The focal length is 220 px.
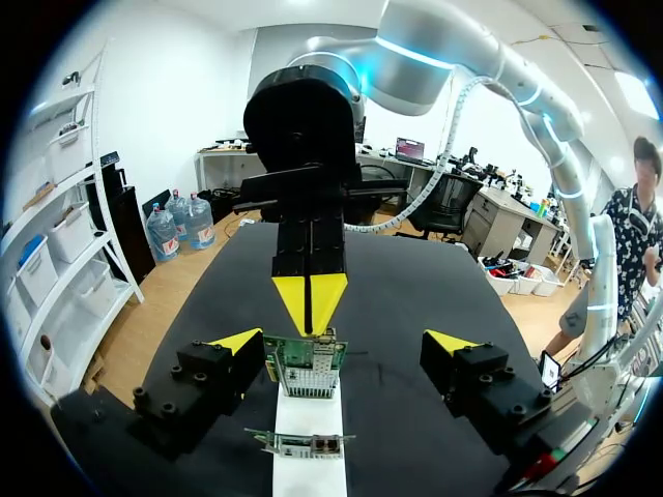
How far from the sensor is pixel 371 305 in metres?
0.388

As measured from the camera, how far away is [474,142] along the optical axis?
2.354 m

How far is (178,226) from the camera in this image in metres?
1.574

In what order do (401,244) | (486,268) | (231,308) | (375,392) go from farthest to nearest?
(486,268) > (401,244) > (231,308) > (375,392)

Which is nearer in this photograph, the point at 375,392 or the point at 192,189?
the point at 375,392

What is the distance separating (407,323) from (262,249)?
359 millimetres

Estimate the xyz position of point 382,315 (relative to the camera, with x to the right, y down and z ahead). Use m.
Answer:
(0.072, 0.110, 0.372)

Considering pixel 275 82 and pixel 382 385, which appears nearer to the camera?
pixel 275 82

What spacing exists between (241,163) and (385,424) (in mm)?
3372

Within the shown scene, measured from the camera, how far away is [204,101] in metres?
1.775

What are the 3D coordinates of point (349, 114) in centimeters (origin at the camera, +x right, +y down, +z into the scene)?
(0.5, -8.1, 10.9)

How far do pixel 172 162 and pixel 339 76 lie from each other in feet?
8.347

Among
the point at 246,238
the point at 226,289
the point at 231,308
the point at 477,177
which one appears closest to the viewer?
the point at 231,308

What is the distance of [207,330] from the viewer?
287 millimetres

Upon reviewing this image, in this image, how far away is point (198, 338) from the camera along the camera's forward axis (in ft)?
0.889

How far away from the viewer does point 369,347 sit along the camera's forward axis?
1.025 ft

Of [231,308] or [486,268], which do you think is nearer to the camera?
[231,308]

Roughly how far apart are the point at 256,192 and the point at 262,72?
3.368 meters

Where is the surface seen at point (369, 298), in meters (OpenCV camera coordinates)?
(0.052, 0.086, 0.402)

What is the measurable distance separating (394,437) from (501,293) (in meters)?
1.950

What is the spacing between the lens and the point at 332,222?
148 mm

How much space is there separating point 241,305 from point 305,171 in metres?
0.290

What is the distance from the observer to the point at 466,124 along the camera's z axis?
7.415ft
